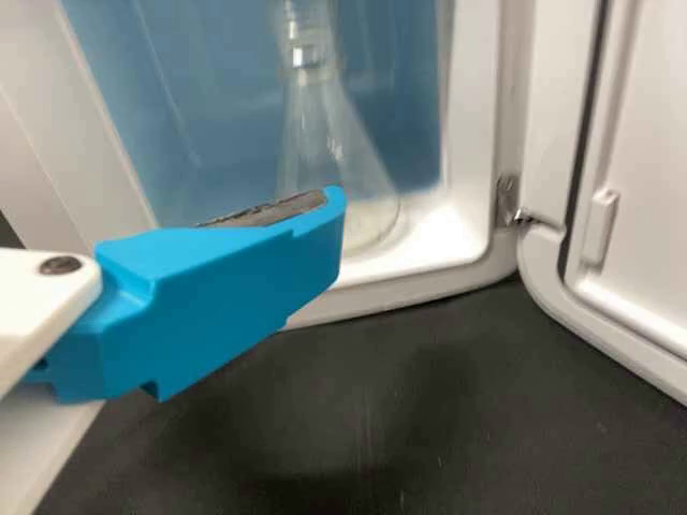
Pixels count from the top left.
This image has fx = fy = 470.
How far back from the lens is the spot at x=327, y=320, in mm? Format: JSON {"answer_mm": 280}
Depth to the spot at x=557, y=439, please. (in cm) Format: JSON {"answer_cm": 19.3}
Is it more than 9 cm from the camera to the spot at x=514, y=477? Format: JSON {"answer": true}
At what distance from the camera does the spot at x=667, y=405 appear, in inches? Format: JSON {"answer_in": 7.7}
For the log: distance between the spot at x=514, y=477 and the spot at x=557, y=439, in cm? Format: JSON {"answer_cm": 2.6}
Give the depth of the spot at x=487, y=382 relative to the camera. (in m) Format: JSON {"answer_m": 0.224}
